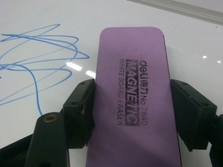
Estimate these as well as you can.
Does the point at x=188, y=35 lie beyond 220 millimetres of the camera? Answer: no
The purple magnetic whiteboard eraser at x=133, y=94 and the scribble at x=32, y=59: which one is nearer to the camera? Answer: the purple magnetic whiteboard eraser
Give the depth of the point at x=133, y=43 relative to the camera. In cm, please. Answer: approximately 10.1 centimetres
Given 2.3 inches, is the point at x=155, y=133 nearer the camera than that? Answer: no
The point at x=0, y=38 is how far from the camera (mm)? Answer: approximately 169 millimetres
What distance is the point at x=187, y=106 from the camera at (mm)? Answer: approximately 73 millimetres
